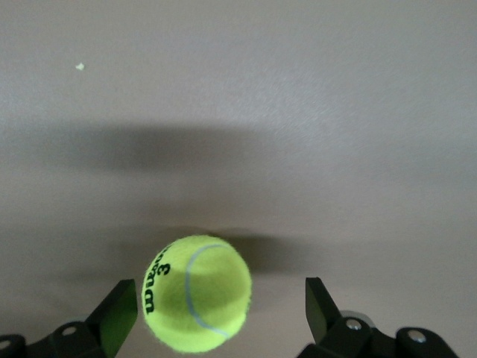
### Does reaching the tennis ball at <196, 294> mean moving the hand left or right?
Left

